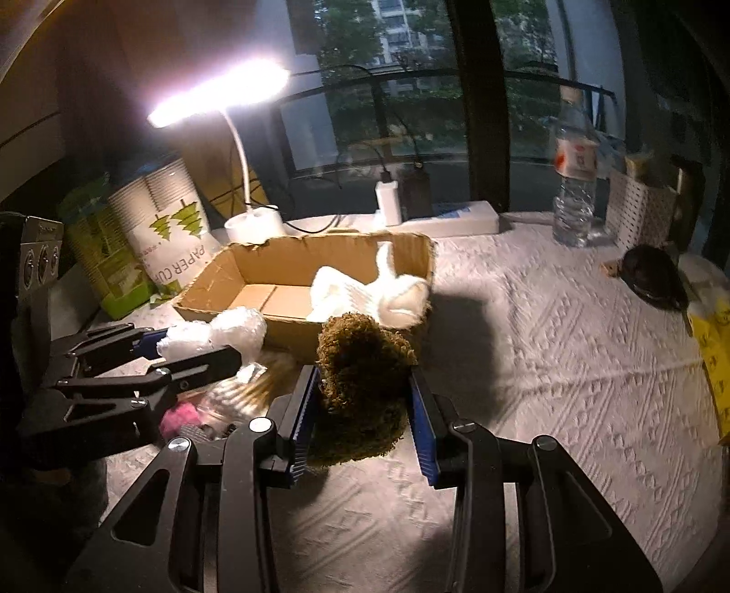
Work out how much farther the point at <326, 215> lies from the camera than the brown fuzzy plush toy seen at <360, 383> does. Answer in mm. Reply in plain English. It's 396mm farther away.
From this vantage point, how far off is the white patterned tablecloth seen at <570, 365>, in mm? Reply in plain English. It's about 192mm away.
What's the distance from my viewpoint to the box seen at <219, 278>, in mm? Reply in plain English. Roughly 330mm.
how far away is the point at <174, 220> from the brown fuzzy plush toy seen at <360, 383>
Answer in mm. Reply in plain English. Looks like 417mm.
Which of the point at <480, 357> and the point at <174, 220> is at the greater distance from the camera? Reply in plain English. The point at <174, 220> is deeper.
How far is it from the white patterned tablecloth seen at <570, 365> over to the point at <478, 350>, in mm? Reply in plain English. I get 90mm.
What's the depth to the point at <478, 350>, in mm? Reply in plain English. About 231mm from the camera.
Which is closer to the camera if you compare the point at <440, 143> and the point at <384, 530>? Reply in plain English. Pretty sure it's the point at <384, 530>.
